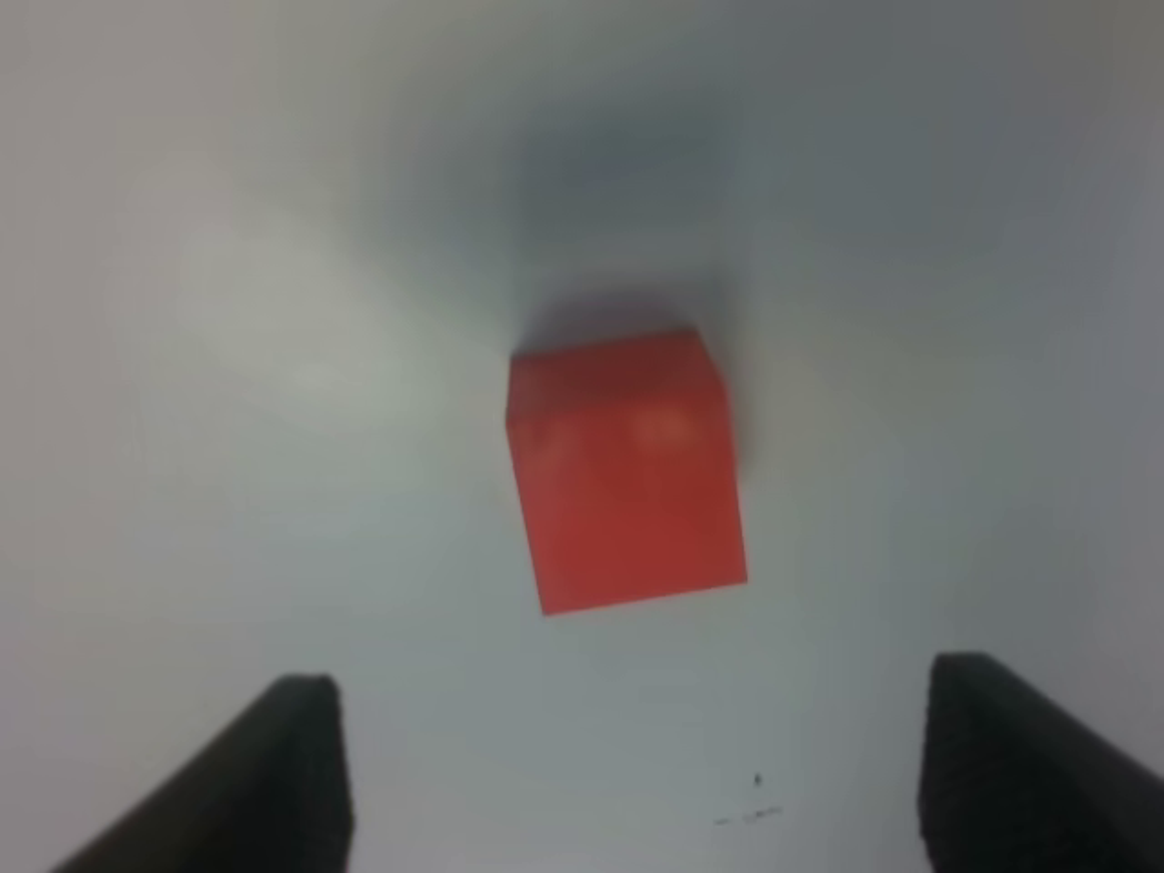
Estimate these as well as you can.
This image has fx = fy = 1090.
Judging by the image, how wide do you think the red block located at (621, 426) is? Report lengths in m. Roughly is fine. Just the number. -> 0.04
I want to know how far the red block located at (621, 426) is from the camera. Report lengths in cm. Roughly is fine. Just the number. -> 19
